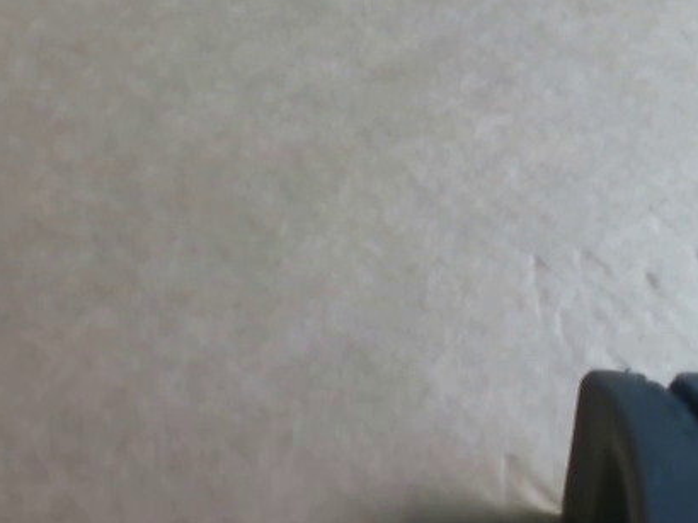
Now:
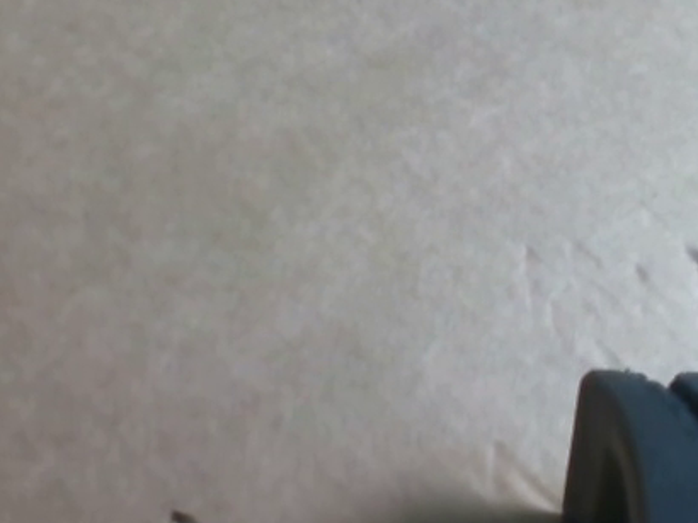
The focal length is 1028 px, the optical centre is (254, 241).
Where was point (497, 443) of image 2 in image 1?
[509, 454]
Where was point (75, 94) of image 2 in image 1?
[81, 116]
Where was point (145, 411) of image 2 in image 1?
[155, 430]
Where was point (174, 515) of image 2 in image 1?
out of view
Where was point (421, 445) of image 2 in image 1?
[431, 458]
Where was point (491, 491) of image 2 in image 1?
[503, 501]
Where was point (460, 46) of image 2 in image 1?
[465, 57]
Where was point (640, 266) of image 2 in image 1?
[650, 273]
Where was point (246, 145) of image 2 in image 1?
[251, 162]
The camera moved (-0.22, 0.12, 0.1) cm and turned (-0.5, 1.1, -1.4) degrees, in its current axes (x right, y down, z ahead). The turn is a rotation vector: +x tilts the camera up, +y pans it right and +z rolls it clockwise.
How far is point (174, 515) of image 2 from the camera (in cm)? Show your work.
Same point in image 1: out of view, so can't triangulate
Depth by eye ≈ 13.4 cm
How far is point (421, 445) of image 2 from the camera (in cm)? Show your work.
Same point in image 1: (431, 458)
Lens distortion: small
Corrected for the turn = (431, 458) rotated by (0.5, -1.1, 1.4) degrees = (405, 452)
Parallax in x = 405 - 421 = -16 px
Pixels from centre = 405 - 254 = 151 px
Depth = (focal length * move right - pixels from centre * move ahead) / parallax = (1028 * (-0.22) - 151 * 0.1) / (-16) = (-226.16 - 15.1) / (-16) = -241.26 / (-16) = 15.1 cm
